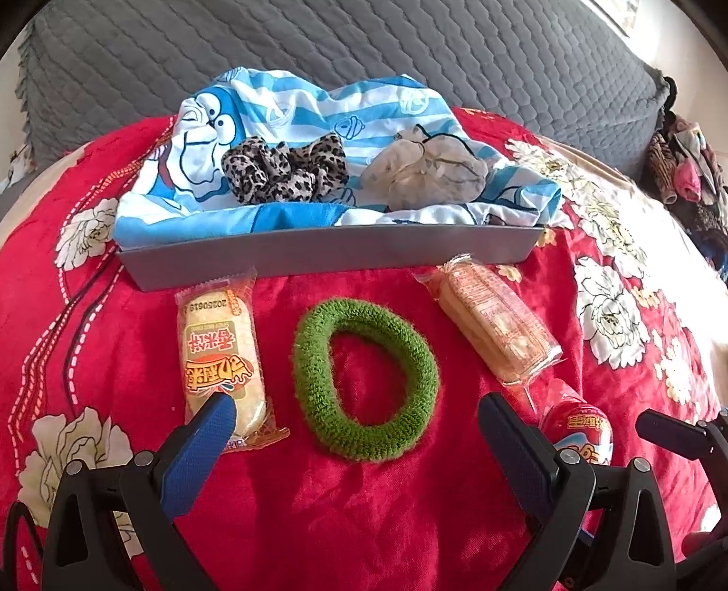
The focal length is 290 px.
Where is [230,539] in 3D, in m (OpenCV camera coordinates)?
(-0.059, 0.107, 0.086)

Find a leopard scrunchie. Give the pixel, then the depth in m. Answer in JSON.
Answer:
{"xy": [283, 169], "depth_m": 0.209}

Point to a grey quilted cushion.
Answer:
(315, 37)

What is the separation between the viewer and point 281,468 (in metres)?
0.112

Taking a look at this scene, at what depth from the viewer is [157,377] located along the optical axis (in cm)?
12.7

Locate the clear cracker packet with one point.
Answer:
[497, 327]

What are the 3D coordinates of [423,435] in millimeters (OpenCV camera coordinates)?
(29, 67, 128)

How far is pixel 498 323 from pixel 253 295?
0.464 feet

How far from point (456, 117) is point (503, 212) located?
0.323 metres

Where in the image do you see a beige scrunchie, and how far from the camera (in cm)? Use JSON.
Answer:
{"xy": [426, 172], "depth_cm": 18.9}

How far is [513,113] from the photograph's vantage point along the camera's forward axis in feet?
1.838

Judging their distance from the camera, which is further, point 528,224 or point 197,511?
point 528,224

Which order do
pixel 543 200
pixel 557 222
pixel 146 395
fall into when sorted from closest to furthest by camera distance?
pixel 146 395 → pixel 543 200 → pixel 557 222

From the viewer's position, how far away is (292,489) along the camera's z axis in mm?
106

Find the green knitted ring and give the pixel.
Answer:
(365, 379)

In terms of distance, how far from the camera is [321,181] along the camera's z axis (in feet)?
0.655

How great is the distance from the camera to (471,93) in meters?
0.515

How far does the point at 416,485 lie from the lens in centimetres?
11.2

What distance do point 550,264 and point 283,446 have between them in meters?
0.228

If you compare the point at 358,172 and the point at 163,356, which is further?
the point at 358,172

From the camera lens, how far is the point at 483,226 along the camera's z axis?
174 mm

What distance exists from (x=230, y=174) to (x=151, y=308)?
0.369 ft

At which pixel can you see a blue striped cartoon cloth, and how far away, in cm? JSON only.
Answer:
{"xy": [315, 103], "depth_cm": 27.1}
